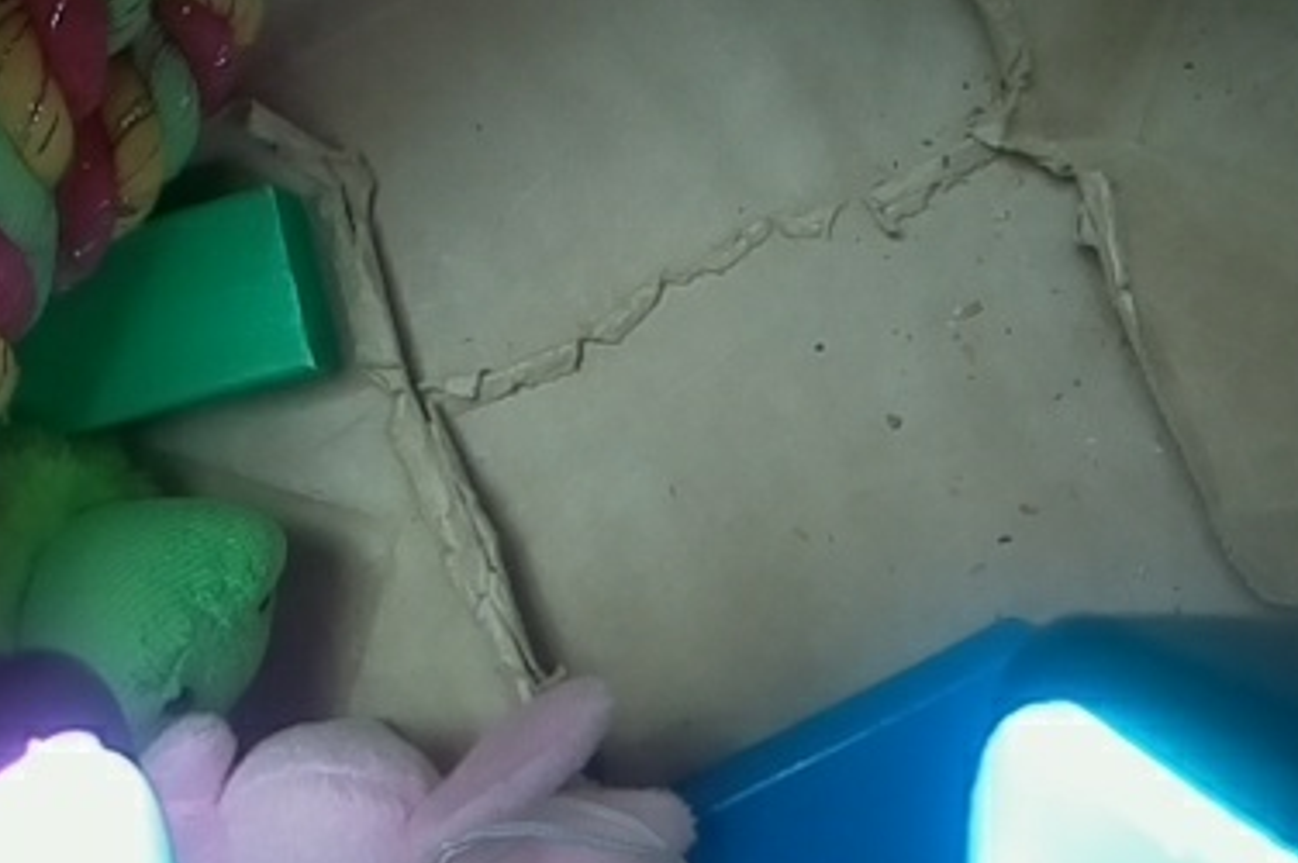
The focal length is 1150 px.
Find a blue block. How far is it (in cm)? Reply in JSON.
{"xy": [833, 826], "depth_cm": 16.7}
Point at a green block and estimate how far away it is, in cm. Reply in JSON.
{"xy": [205, 308], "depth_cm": 17.4}
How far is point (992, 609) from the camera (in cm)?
17.4
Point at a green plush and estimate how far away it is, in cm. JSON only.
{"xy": [143, 585], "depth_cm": 15.5}
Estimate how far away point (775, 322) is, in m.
0.18
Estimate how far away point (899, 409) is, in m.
0.18
